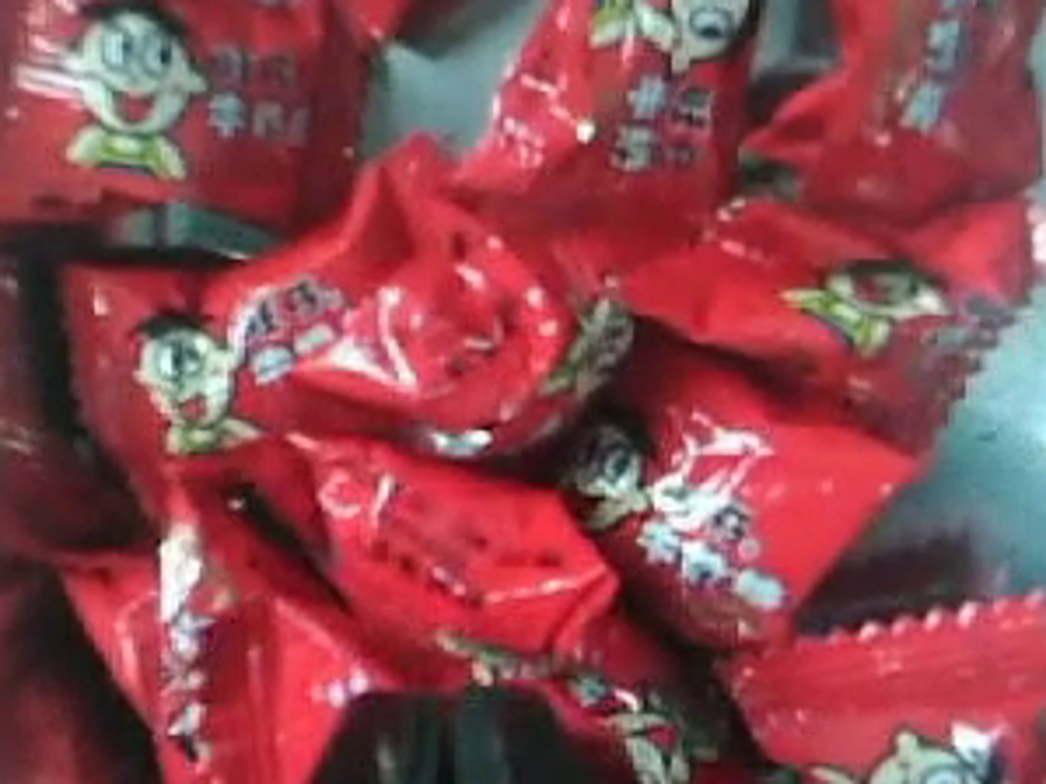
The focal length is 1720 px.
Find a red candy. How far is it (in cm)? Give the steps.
Location: (725, 495)
Opposite edges: (613, 407), (828, 569)
Size in the image = √((828 − 613)² + (569 − 407)²) = 269 px
Real size ≈ 2.4 cm
Depth = focal length × real size ÷ size in the image = 1720 × 2.4 ÷ 269 = 15.3 cm
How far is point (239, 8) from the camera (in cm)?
16.0
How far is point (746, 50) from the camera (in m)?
0.152
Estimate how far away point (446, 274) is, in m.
0.151
